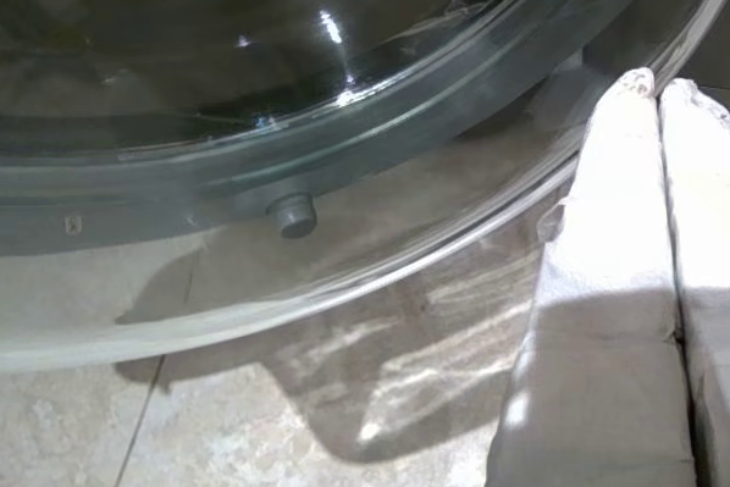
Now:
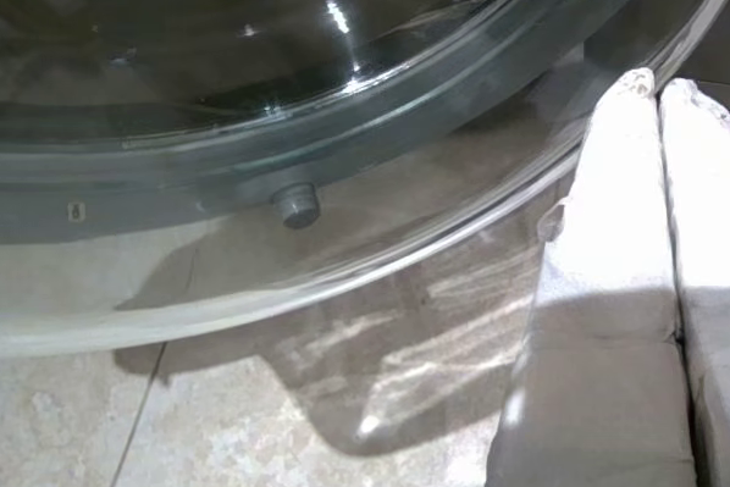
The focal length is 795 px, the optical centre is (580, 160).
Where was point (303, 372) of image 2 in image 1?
[303, 380]
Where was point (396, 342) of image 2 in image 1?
[396, 348]
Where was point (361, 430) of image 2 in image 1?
[362, 437]
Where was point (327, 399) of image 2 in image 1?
[328, 406]
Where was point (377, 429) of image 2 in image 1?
[378, 435]
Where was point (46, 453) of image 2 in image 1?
[48, 461]
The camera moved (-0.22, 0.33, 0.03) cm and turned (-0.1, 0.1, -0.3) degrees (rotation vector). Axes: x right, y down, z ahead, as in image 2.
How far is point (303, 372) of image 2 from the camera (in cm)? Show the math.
Match in image 1: (303, 380)
Lens distortion: small
Without the rotation = (303, 380) rotated by (0.1, -0.1, 0.3) degrees = (300, 377)
Shift in y = 377 - 372 = 5 px, too small to triangulate
Depth by eye ≈ 70.9 cm
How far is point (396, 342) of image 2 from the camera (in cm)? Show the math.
Match in image 1: (396, 348)
Lens distortion: small
Without the rotation = (396, 348) rotated by (0.1, -0.1, 0.3) degrees = (394, 346)
Shift in y = 346 - 342 = 4 px, too small to triangulate
Depth by eye ≈ 72.3 cm
